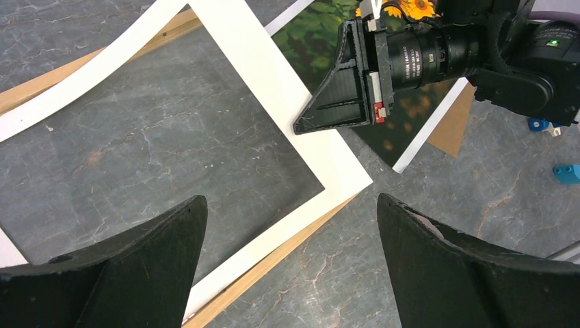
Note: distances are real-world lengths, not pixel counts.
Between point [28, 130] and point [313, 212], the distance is 0.337 m.
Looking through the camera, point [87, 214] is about 0.331 m away.
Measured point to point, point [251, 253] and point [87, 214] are 0.192 m apart.
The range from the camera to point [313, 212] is 0.353 m.
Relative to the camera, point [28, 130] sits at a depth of 0.329 m.
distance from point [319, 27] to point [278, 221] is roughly 0.302 m
